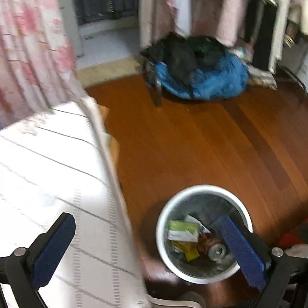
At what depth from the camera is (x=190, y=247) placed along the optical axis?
52.6cm

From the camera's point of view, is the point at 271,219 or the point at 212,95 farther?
the point at 212,95

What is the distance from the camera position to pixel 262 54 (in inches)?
29.96

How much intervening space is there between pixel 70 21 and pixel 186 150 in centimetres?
137.4

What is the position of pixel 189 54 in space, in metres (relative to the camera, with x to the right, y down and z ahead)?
(0.183, -0.504, 0.795)

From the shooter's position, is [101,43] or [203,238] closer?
[203,238]

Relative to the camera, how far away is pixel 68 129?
32.2 cm

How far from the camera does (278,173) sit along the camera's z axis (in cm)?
76.8

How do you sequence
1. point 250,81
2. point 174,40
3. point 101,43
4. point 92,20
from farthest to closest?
point 92,20 → point 101,43 → point 250,81 → point 174,40

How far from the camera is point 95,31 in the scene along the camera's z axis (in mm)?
1817

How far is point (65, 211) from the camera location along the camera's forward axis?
0.776 feet

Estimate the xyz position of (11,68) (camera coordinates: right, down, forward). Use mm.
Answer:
(-684, -428, 587)

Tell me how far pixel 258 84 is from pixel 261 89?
51 millimetres

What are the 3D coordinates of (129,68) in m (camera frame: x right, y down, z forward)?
(-0.174, -0.632, 1.205)

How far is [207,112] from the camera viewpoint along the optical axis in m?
0.965

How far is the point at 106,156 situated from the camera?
33.9 centimetres

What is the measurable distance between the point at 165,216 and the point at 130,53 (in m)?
1.426

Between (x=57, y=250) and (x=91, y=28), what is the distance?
2.501 m

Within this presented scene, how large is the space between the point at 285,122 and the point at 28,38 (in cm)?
158.4

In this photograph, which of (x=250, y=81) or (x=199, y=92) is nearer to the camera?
(x=199, y=92)

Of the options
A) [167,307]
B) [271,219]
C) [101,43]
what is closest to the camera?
[167,307]

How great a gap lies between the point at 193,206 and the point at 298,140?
0.972 meters

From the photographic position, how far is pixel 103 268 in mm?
196
